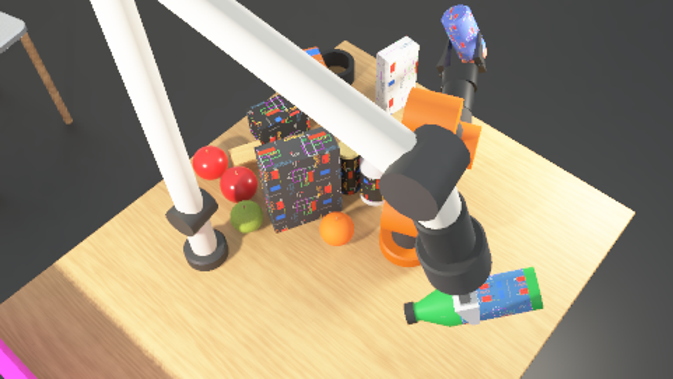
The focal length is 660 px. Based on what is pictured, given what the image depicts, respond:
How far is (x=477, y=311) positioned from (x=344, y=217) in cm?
56.4

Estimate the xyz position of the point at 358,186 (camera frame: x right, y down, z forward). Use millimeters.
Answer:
(51, -6, 1418)

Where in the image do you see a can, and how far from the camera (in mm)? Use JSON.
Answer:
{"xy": [349, 169], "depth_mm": 1350}

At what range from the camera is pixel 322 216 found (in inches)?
54.74

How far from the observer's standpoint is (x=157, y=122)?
0.997 metres

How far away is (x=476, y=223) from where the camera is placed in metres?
0.745

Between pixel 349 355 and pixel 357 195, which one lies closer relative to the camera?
pixel 349 355

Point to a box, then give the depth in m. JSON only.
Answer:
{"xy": [396, 74], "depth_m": 1.461}

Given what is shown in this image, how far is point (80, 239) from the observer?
7.340ft

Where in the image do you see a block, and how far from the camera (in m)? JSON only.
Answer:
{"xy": [245, 155], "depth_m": 1.449}

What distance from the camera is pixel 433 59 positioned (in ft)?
8.830

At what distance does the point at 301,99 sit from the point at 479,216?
32.62 inches

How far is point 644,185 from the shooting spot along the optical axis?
2.288m

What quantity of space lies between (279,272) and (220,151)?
0.980 feet

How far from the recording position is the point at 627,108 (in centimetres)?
250.5

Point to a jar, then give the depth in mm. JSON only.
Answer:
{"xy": [462, 31], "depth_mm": 1407}

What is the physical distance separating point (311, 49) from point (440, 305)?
0.818 meters

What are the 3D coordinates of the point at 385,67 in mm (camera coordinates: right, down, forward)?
(110, -269, 1434)

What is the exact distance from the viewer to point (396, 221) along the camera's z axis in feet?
4.020
